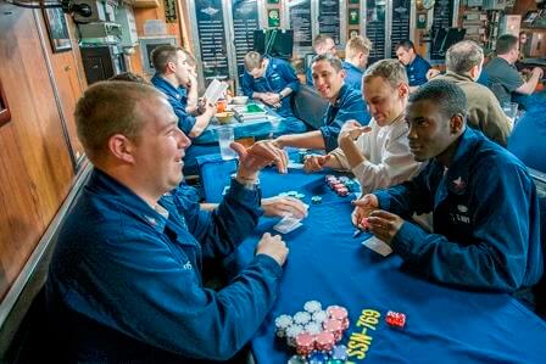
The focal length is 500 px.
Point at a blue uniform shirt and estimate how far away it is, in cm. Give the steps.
Location: (471, 219)
Endpoints: (417, 175), (540, 275)
Apparent span = sqrt((540 - 417)**2 + (275 - 175)**2) = 159 px
Physical span ~ 60.1 cm
Depth = focal length * physical span / apparent span = 500 * 60.1 / 159 = 189.0 cm
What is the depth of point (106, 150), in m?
1.734
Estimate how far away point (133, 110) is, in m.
1.727
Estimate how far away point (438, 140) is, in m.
2.098
